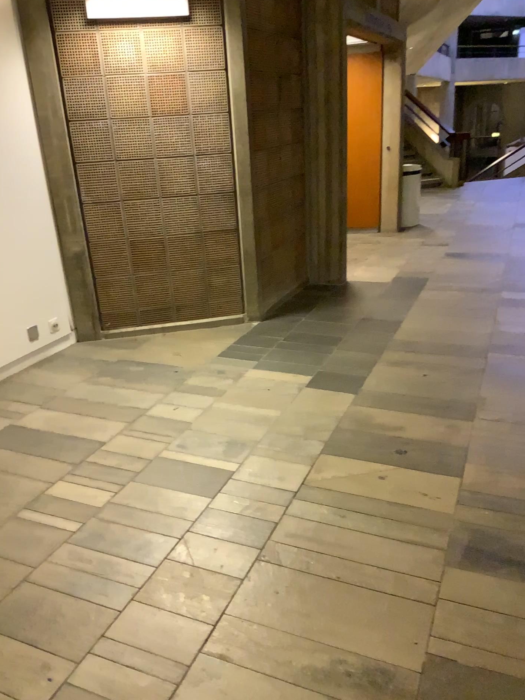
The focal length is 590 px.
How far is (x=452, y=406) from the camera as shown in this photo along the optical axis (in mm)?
3007

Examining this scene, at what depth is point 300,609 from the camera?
6.01ft

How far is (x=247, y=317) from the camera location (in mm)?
4439

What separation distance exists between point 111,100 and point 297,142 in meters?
1.54

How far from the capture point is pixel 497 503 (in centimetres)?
224

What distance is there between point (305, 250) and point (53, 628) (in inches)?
146

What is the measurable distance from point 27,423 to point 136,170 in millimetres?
1803

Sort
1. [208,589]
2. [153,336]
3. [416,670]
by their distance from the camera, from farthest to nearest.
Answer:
[153,336], [208,589], [416,670]

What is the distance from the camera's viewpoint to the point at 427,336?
12.9ft

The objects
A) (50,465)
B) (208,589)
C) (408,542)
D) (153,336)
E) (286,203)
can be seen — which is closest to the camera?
(208,589)

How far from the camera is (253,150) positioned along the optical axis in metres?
4.32

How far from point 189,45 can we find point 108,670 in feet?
11.4

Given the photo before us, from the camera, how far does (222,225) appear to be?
4138 millimetres

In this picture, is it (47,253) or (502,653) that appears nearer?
(502,653)

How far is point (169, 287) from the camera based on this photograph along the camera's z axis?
422cm

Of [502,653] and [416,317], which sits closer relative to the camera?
[502,653]

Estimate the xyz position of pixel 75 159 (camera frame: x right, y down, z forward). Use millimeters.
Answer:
(-1200, -1223, 3776)

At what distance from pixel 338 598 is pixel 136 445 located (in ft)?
4.27

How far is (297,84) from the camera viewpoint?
4.50 meters

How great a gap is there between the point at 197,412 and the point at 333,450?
2.60ft

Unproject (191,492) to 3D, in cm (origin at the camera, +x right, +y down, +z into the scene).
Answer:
(-29, 58, 243)

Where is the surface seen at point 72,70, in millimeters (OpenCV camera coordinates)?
(-1161, -1709, 3594)

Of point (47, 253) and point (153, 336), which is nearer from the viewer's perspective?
point (47, 253)
